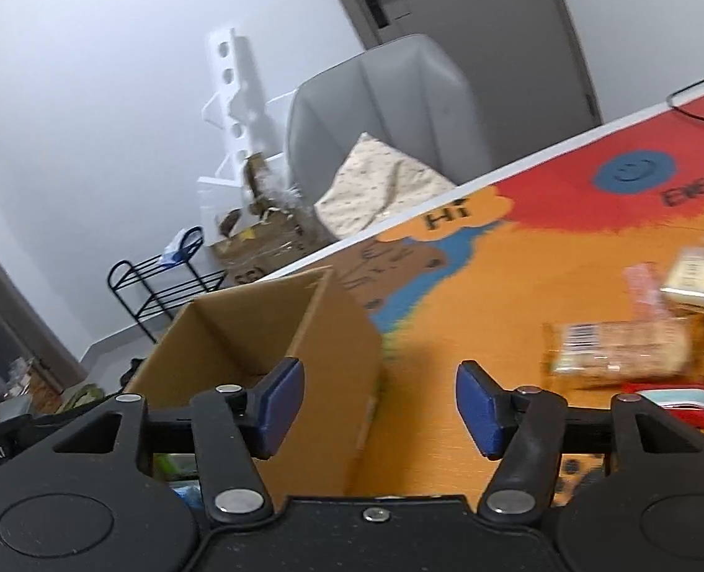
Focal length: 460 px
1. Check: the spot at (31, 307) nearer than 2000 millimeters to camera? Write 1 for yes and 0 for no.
0
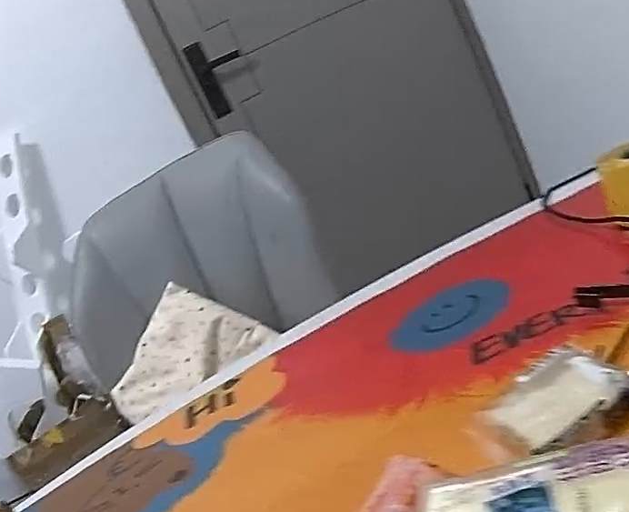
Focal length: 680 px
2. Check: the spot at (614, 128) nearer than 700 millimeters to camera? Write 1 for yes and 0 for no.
0
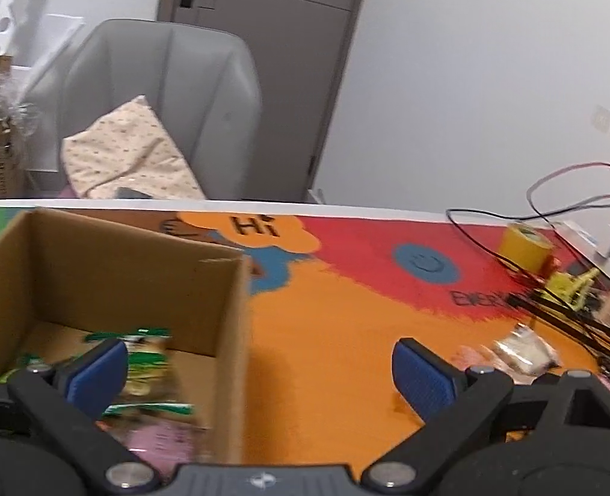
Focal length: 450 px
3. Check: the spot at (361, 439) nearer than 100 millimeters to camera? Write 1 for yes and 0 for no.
0
